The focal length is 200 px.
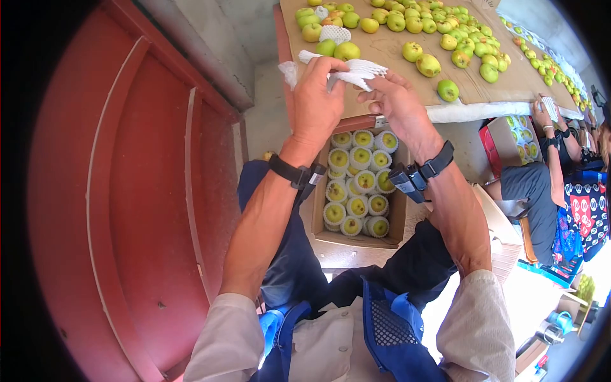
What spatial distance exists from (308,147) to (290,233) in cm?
16.7

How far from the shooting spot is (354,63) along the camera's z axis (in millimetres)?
261

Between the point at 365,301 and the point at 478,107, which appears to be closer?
the point at 365,301

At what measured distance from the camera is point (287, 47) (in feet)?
1.538

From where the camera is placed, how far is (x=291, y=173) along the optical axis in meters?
0.276

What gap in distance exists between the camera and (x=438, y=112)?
385 millimetres

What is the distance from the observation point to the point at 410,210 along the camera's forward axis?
0.761m

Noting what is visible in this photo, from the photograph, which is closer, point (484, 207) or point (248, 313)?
point (248, 313)

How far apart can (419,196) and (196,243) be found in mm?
524

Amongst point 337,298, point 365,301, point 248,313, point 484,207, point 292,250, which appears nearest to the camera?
point 248,313

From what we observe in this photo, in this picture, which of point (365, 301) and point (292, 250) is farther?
point (292, 250)

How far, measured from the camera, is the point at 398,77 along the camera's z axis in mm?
259

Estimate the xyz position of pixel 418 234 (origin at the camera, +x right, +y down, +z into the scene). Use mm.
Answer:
(206, 81, 384)

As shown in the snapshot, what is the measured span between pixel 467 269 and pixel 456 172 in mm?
163

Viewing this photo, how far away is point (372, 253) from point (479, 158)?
748mm

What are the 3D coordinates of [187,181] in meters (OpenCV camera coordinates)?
(-0.382, -0.045, 0.449)

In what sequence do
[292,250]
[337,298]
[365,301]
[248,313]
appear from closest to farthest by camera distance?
[248,313]
[365,301]
[292,250]
[337,298]

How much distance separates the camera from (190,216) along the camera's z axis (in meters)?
0.437

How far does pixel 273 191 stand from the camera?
0.912 feet

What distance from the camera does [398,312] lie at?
27.2cm

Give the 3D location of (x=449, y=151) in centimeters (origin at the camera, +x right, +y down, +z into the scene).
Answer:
(18.9, -7.0, 24.4)

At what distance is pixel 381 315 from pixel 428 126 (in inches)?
11.83

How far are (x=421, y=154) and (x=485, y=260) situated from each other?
21.6cm
